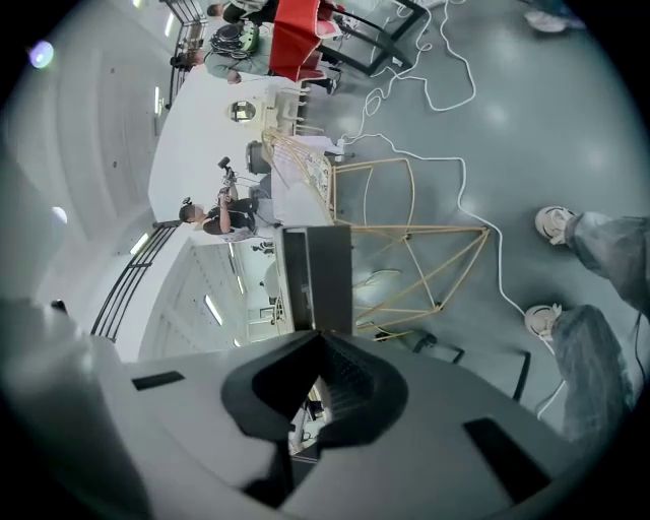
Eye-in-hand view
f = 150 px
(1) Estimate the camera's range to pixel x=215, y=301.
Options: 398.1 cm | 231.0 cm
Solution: 398.1 cm
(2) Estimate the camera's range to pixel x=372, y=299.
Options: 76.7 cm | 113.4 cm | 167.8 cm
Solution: 113.4 cm
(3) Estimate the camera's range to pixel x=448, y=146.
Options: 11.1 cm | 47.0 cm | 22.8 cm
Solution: 47.0 cm
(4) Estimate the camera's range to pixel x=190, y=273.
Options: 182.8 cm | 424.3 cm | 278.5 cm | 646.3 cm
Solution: 278.5 cm
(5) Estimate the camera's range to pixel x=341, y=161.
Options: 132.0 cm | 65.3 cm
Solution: 132.0 cm
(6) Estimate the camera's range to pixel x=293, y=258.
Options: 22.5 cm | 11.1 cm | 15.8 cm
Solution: 22.5 cm
